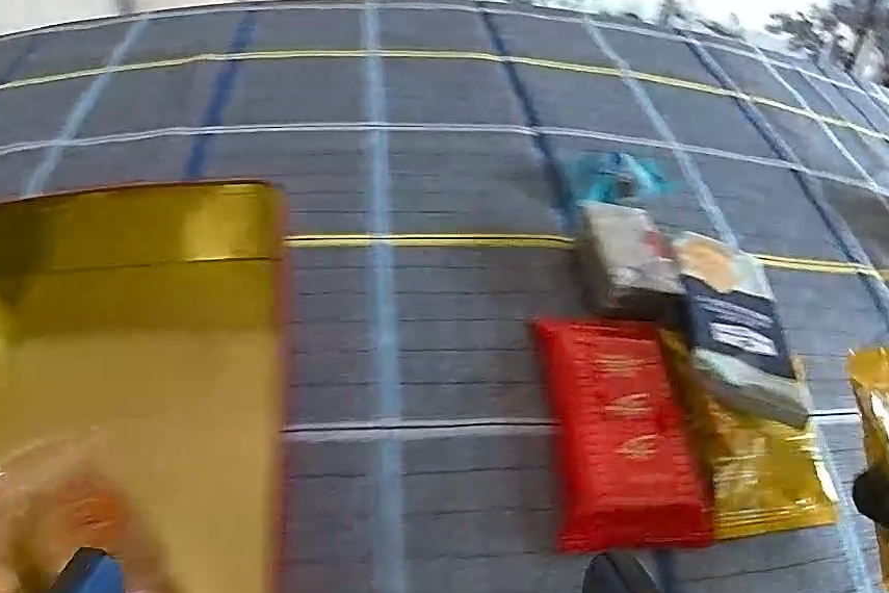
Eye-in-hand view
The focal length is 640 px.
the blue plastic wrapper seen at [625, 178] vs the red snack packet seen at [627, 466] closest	red snack packet
